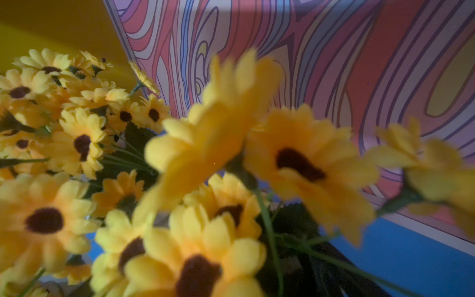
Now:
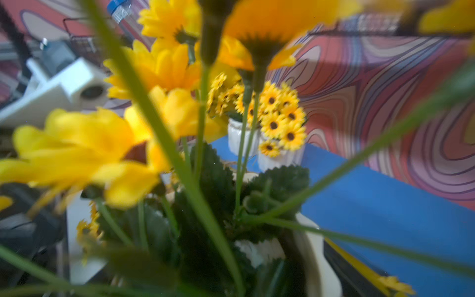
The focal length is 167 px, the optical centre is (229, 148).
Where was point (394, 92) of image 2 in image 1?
[339, 48]
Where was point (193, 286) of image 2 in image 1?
moved
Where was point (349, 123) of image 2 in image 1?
[288, 100]
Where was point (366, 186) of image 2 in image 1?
hidden
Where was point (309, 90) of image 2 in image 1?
[233, 56]
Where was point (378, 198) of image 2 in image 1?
hidden
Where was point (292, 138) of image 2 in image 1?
out of view
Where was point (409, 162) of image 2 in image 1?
[361, 144]
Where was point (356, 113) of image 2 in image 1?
[294, 85]
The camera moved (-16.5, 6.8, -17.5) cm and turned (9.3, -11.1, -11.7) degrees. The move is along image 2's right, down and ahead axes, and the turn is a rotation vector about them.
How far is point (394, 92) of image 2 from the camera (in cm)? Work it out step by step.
Same point in image 1: (339, 48)
Lens distortion: small, but non-square pixels can throw off triangulation
Estimated depth ~ 43.0 cm
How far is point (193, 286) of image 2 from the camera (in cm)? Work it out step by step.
Same point in image 1: it moved, so can't triangulate
Estimated depth ~ 6.1 cm
